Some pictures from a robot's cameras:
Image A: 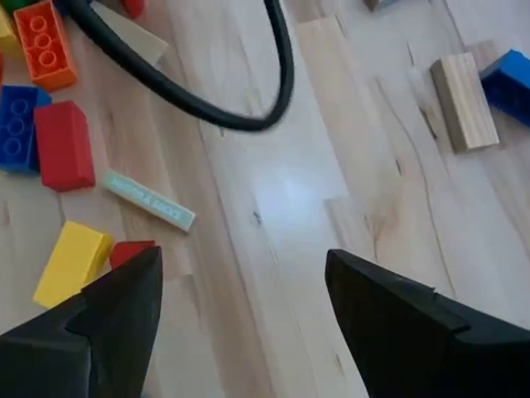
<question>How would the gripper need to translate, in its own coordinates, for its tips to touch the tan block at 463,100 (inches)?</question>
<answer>Right: 7.0 in; up: 1.3 in; forward: 7.3 in.</answer>
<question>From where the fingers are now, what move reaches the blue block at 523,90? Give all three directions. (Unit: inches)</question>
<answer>Right: 8.4 in; up: 1.6 in; forward: 6.8 in.</answer>
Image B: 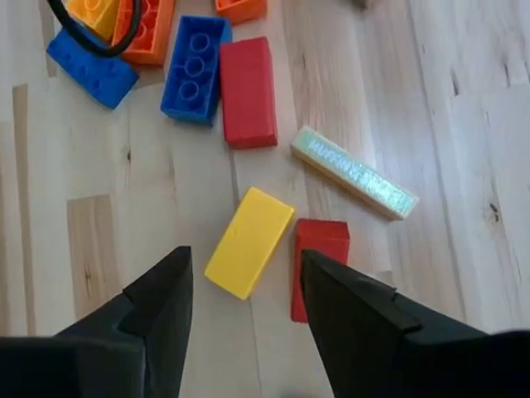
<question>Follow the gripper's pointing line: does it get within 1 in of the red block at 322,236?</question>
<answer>Nope.</answer>
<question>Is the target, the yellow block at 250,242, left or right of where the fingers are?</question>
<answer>Right.</answer>
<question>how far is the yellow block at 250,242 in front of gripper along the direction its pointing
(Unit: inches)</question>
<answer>3.5 in.</answer>
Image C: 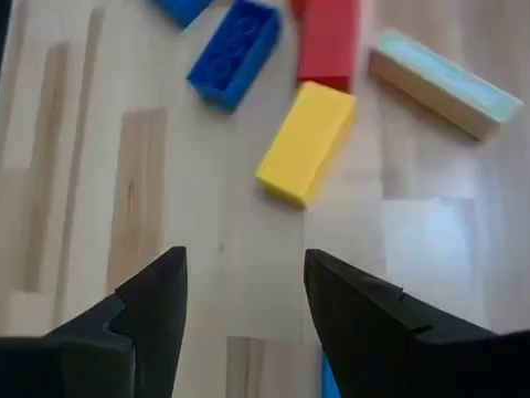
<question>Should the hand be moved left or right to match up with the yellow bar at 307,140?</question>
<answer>Right.</answer>
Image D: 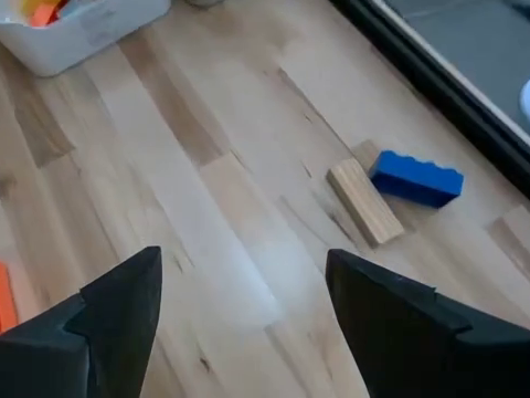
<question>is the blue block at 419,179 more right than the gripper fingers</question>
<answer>Yep.</answer>
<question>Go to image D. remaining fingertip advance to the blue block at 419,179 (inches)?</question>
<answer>6.8 in.</answer>
